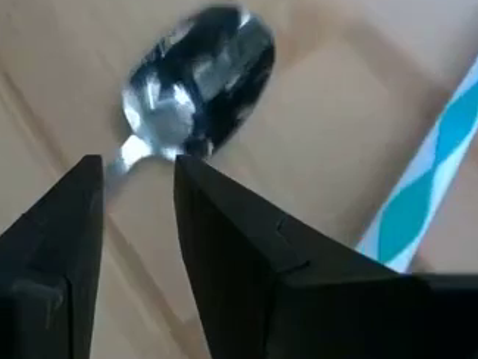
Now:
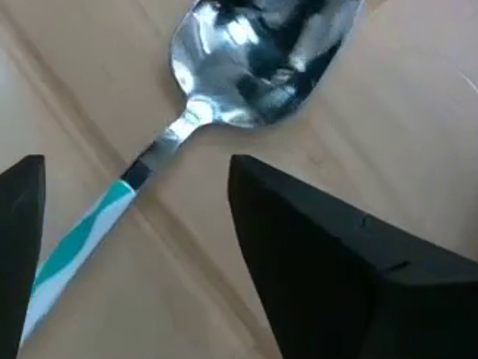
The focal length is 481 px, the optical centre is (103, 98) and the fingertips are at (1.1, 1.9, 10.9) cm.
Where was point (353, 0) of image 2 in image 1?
[267, 69]
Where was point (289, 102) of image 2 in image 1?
[211, 144]
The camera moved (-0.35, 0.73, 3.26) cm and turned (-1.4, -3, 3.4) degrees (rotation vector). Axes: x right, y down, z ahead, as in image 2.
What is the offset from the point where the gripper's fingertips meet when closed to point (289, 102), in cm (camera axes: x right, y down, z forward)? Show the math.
Match in image 1: (211, 144)
Lens distortion: small
With the camera's turn undone = (211, 144) rotated by (1.4, 3, -3.4) degrees = (240, 125)
Shift in x = 240 - 289 = -49 px
Pixels from centre = 240 - 103 = 137 px
Depth = (focal length · move right - pixels from centre · move ahead) / shift = (481 · (-0.35) - 137 · 3.26) / (-49) = (-168.35 - 446.62) / (-49) = -614.97 / (-49) = 12.6 cm
Right of the camera = (x - centre x) · depth / focal length = (289 - 103) · 12.6 / 481 = 4.9 cm
Down from the camera = (y - centre y) · depth / focal length = (102 - 98) · 12.6 / 481 = 0.1 cm
From the fingertips = (right, down, depth) - fingertips = (4.9, 0.1, 12.6) - (1.1, 1.9, 10.9) = (3.8, -1.8, 1.7) cm
Between the fingers? no
